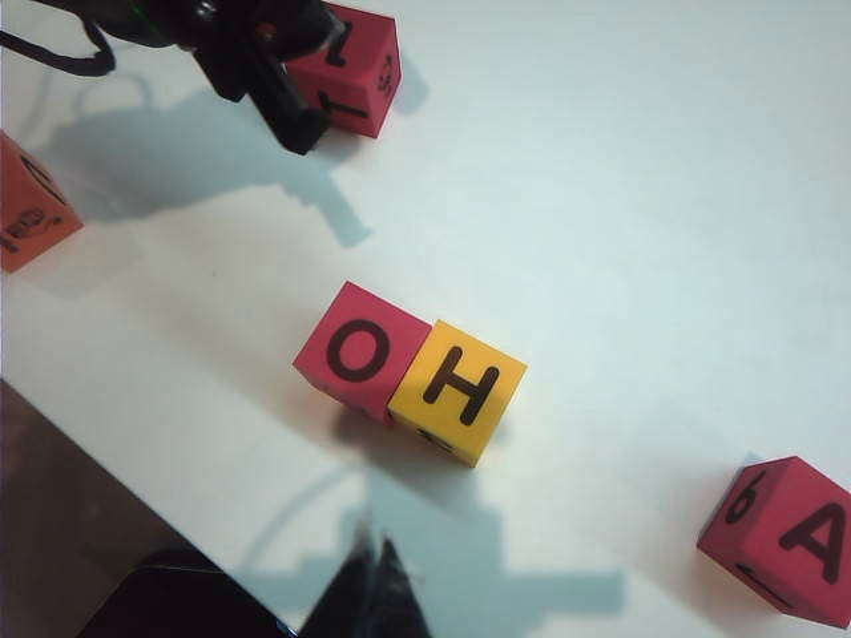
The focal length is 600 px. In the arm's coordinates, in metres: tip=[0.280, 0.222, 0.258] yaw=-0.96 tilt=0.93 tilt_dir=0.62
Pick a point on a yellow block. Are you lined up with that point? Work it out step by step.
Yellow block: pixel (459, 384)
Where the gripper would land if lowered vertically: (425, 557)
Offset right in the picture ~ 0.015 m
Offset up in the picture ~ 0.076 m
Picture right, in the arm's axes = (cos(yaw), sin(yaw)) = (cos(-0.96), sin(-0.96)) = (0.574, -0.819)
Picture up, in the arm's axes = (-sin(yaw), cos(yaw)) = (0.819, 0.574)
Move = offset right * picture right + offset up * picture up = 0.015 * (0.574, -0.819) + 0.076 * (0.819, 0.574) = (0.071, 0.031) m
Goal = tip + move = (0.280, 0.222) + (0.071, 0.031) = (0.351, 0.253) m
Length of the move = sqrt(0.071**2 + 0.031**2) = 0.077 m
Lined up (within 0.02 m)? 0.077 >= 0.02, so no
